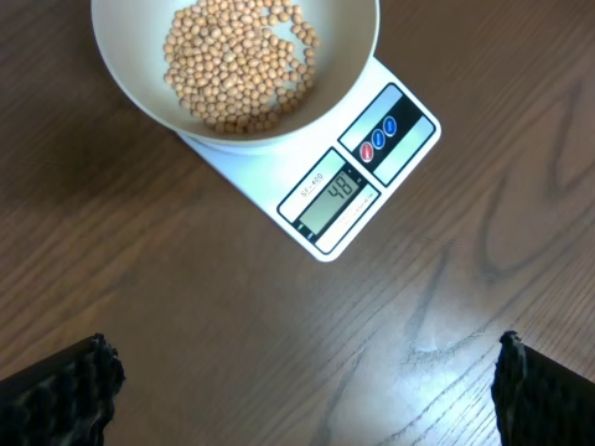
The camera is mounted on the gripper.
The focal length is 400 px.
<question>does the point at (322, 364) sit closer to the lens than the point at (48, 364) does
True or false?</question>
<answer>false</answer>
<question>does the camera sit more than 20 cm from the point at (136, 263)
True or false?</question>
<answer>true</answer>
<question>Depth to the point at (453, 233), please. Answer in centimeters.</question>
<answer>about 33.8 cm</answer>
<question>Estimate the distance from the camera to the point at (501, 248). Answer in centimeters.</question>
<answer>about 34.0 cm</answer>
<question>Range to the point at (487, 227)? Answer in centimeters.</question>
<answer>about 34.0 cm</answer>
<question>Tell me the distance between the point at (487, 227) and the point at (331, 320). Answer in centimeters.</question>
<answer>about 15.6 cm</answer>
